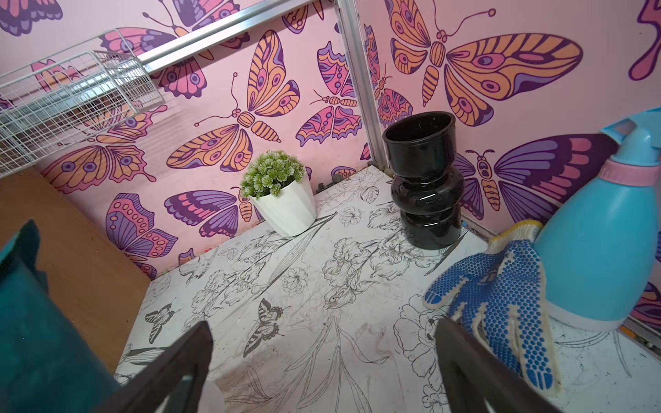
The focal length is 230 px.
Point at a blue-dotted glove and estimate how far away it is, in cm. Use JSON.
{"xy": [492, 287], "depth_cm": 25.4}
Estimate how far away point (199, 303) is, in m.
0.472
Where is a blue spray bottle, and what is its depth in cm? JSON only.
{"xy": [595, 244], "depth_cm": 20.9}
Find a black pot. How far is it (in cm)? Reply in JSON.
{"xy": [428, 182], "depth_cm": 32.3}
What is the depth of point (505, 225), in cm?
38.2
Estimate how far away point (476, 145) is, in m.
0.366
